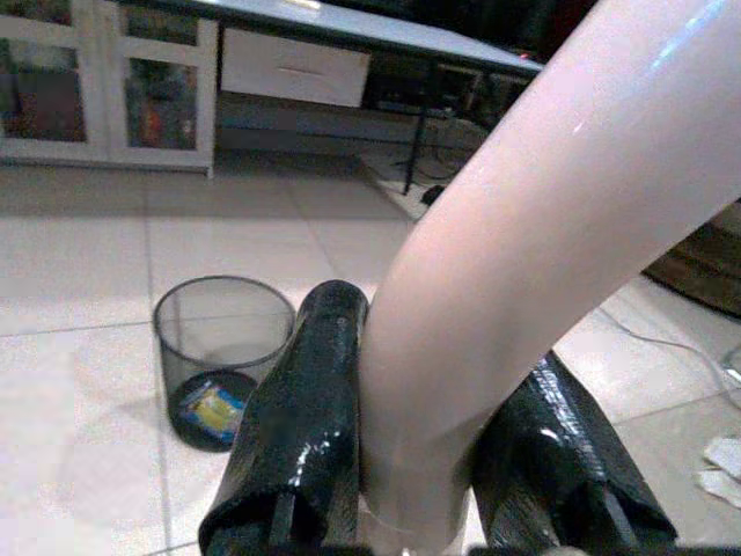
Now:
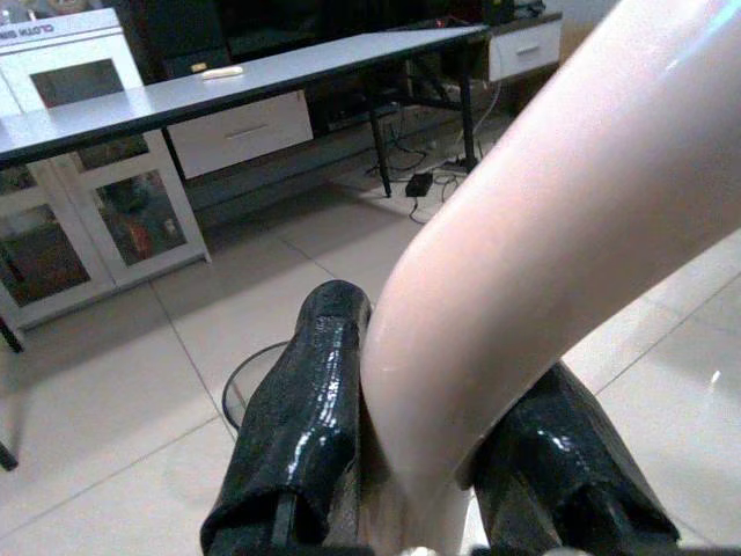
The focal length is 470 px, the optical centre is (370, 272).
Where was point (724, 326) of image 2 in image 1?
[658, 447]
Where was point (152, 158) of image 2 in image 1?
[197, 53]
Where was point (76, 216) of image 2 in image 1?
[99, 75]
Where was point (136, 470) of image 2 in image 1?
[45, 339]
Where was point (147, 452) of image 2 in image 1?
[65, 327]
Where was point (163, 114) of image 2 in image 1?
[224, 8]
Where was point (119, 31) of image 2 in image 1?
out of view
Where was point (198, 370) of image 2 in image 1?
[151, 272]
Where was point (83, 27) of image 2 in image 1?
out of view
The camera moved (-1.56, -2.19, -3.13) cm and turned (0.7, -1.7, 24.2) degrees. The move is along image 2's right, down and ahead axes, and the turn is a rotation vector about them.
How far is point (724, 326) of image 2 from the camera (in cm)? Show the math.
Match in image 1: (658, 447)
Lens distortion: small
With the camera's turn undone = (658, 447) rotated by (-0.7, 1.7, -24.2) degrees = (727, 317)
Disparity in y = 317 - 326 = -9 px, too small to triangulate
Depth ≈ 103.2 cm
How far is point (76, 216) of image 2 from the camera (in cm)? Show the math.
Match in image 1: (99, 75)
Lens distortion: small
With the camera's turn undone = (99, 75) rotated by (-0.7, 1.7, -24.2) degrees = (64, 208)
Disparity in x = 64 - 76 = -12 px
Pixels from centre = 64 - 370 = -306 px
Depth = (focal length × move right - pixels from centre × move ahead) / disparity = (470 × (-1.56) - (-306) × (-3.13)) / (-12) = (-733.2 - 957.78) / (-12) = -1690.98 / (-12) = 140.9 cm
